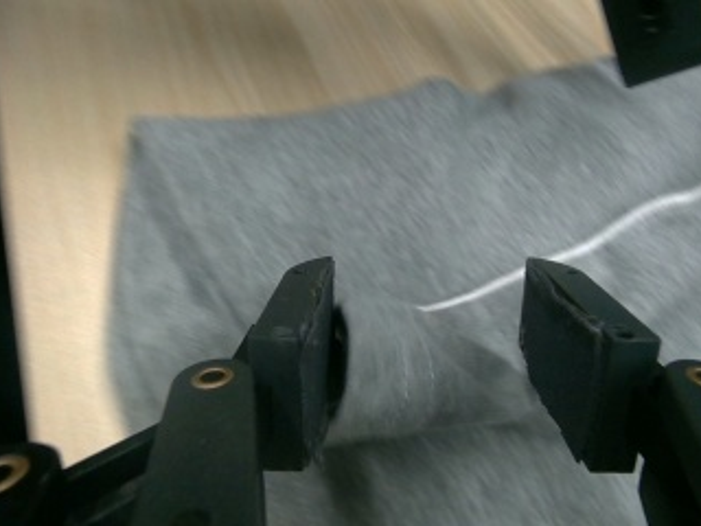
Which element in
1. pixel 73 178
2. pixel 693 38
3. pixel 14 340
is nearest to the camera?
pixel 693 38

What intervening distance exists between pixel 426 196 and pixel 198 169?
0.07 meters

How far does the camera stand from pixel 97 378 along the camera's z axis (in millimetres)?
125

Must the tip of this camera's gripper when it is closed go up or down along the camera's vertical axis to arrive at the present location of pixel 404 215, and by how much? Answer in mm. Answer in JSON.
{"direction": "up", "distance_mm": 22}

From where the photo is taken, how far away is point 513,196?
6.22 inches

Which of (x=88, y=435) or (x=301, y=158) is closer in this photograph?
(x=88, y=435)

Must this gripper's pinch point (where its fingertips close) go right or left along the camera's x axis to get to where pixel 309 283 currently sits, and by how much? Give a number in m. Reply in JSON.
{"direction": "left", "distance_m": 0.025}

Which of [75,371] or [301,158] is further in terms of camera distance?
[301,158]

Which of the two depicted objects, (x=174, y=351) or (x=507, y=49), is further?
(x=507, y=49)

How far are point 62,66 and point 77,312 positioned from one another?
0.311ft

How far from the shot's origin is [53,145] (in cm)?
15.6

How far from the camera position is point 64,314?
13.2 cm

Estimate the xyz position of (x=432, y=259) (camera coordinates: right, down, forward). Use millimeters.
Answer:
(26, -1, 147)

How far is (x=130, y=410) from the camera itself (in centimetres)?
11.9

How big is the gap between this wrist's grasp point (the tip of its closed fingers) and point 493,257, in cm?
4.6

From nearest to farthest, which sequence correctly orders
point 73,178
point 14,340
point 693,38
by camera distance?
point 693,38 < point 73,178 < point 14,340

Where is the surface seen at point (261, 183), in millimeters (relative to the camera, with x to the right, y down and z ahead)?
(-28, -26, 156)

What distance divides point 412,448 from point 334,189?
83 millimetres

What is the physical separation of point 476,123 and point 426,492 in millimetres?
127

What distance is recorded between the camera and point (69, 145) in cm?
15.7

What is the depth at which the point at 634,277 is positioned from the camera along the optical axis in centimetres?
14.2

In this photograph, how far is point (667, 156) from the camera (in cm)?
16.2

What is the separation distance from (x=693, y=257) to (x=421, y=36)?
13.4 cm

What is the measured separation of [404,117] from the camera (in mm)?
174

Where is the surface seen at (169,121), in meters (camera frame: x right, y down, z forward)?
(-0.060, -0.048, 0.164)

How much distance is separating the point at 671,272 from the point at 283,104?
142 mm

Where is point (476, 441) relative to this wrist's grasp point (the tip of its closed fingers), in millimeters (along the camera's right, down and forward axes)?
(15, 40, 10)
